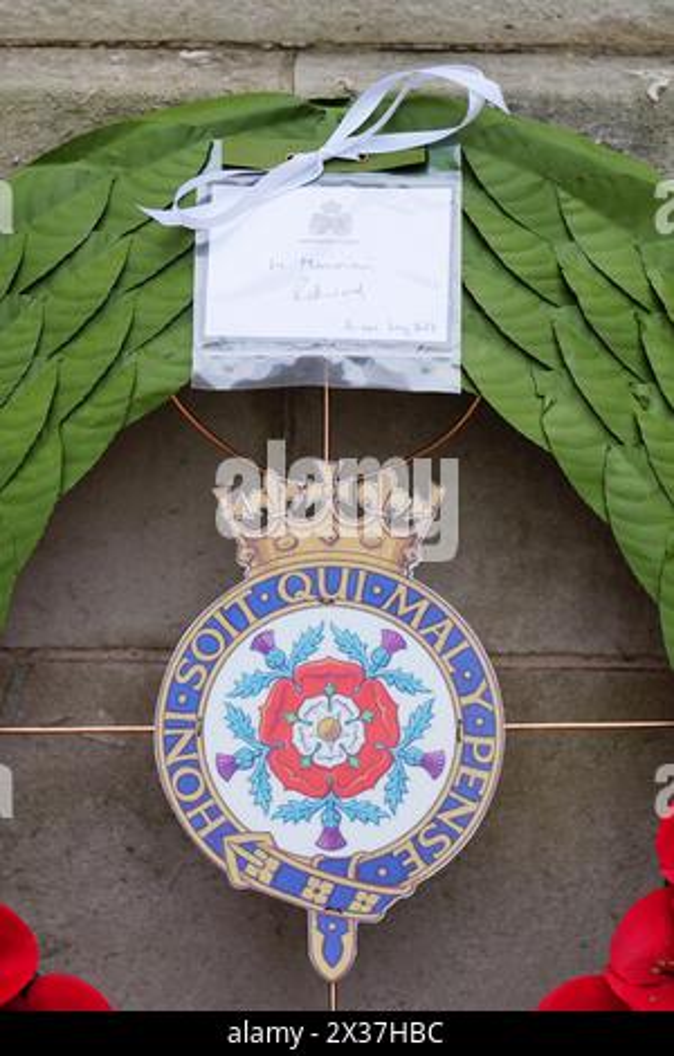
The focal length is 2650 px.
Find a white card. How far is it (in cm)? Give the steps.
Position in the image: (333, 268)
Edges: (207, 279), (450, 255)
Apparent size = sqrt((450 - 207)**2 + (279 - 255)**2) = 244 px
Actual size ~ 11.2 cm
Distance = focal length * actual size / apparent size = 2650 * 11.2 / 244 = 121.6 cm
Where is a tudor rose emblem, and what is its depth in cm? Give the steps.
Position in the image: (331, 724)
Edges: (326, 468), (340, 976)
Apparent size = sqrt((340 - 326)**2 + (976 - 468)**2) = 508 px
Actual size ~ 23.0 cm
Distance = focal length * actual size / apparent size = 2650 * 23.0 / 508 = 120.0 cm
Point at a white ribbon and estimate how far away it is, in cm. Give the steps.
Position in the image: (333, 147)
Edges: (162, 223), (486, 79)
Apparent size = sqrt((486 - 162)**2 + (223 - 79)**2) = 355 px
Actual size ~ 16.3 cm
Distance = focal length * actual size / apparent size = 2650 * 16.3 / 355 = 121.7 cm
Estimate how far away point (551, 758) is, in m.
1.251
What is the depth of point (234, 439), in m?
1.267
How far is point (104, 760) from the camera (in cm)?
125.2
